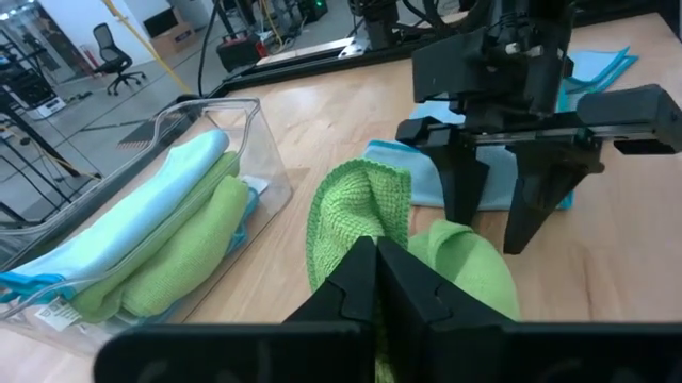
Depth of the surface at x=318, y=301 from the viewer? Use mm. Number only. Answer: 65
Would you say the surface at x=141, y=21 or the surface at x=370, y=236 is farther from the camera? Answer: surface at x=141, y=21
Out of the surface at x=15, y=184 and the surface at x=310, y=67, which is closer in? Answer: surface at x=310, y=67
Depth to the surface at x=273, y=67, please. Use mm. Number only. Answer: 747
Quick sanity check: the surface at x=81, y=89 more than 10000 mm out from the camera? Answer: No
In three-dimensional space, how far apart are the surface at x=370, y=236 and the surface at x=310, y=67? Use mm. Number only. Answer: 611
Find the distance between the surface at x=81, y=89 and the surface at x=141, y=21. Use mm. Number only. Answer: 1342
